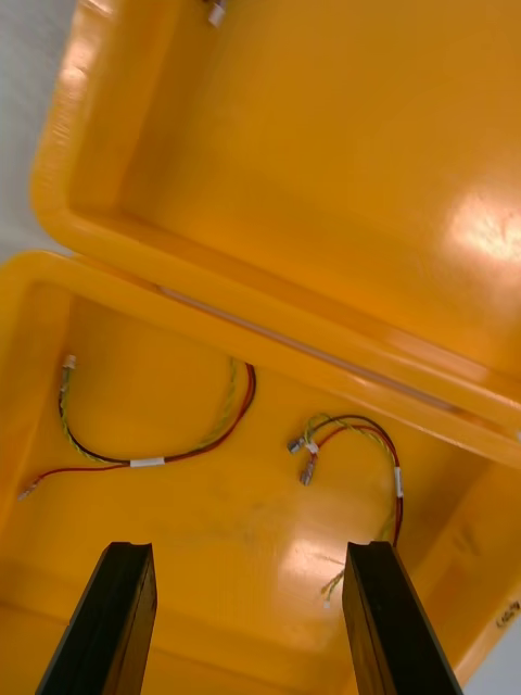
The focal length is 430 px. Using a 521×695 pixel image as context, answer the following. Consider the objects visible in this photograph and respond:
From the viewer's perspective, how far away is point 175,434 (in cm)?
28.8

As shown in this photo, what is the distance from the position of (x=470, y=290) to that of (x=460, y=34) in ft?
0.462

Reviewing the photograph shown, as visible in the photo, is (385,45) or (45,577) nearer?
(385,45)

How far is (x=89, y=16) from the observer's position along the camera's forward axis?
0.167m

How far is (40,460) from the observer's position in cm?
29.1

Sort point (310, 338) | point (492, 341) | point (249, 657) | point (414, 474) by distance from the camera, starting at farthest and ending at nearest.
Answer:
point (249, 657) > point (414, 474) > point (492, 341) > point (310, 338)

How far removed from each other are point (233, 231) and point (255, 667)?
34.6cm

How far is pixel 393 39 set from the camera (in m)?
0.227

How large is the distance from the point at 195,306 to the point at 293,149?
4.40 inches

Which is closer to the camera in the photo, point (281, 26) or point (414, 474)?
point (281, 26)

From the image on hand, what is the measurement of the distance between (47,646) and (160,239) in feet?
1.019

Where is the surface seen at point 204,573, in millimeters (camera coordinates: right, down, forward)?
(-35, 171, 322)

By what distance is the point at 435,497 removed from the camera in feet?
1.016

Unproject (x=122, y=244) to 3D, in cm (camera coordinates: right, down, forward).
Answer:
(-5.8, -4.6, 19.2)

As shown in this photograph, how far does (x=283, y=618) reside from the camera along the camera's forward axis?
1.103ft

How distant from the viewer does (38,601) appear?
32.4 cm

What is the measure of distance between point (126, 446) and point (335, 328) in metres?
0.168

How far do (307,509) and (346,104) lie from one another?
0.262m

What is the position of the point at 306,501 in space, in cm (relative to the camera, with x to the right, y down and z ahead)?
(4.0, 11.0, 30.6)

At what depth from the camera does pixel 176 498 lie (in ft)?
0.993

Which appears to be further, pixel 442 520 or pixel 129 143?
pixel 442 520

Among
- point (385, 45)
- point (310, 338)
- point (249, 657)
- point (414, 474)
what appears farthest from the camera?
point (249, 657)

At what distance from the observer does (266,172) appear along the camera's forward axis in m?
0.245
